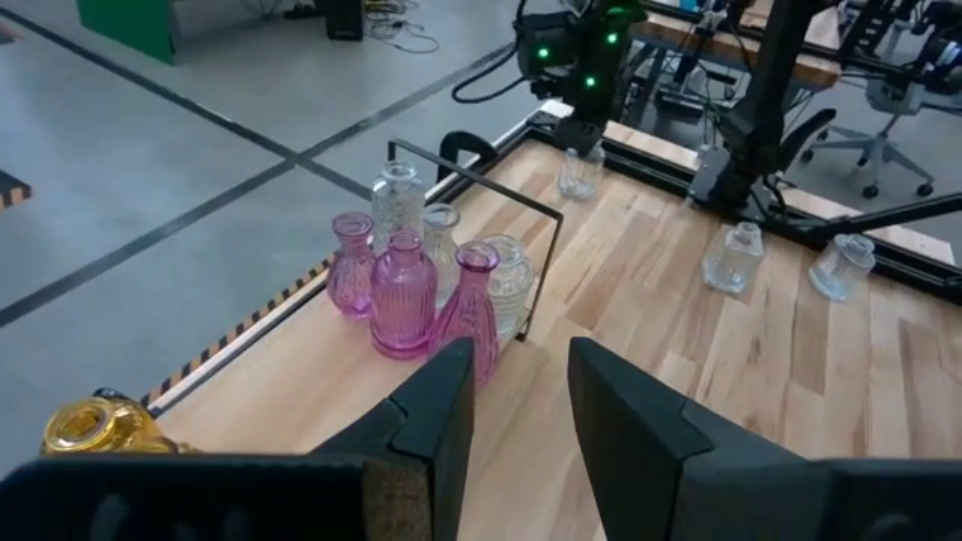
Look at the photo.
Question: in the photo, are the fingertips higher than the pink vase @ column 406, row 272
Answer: No.

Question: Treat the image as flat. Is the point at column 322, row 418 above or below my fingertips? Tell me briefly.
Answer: The point at column 322, row 418 appears below the fingertips in the image.

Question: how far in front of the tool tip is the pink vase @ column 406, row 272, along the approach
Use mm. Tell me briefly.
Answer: 301 millimeters in the pointing direction.

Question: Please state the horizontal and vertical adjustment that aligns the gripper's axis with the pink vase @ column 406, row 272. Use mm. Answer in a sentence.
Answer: The gripper should go 78 millimeters left and 87 millimeters down.

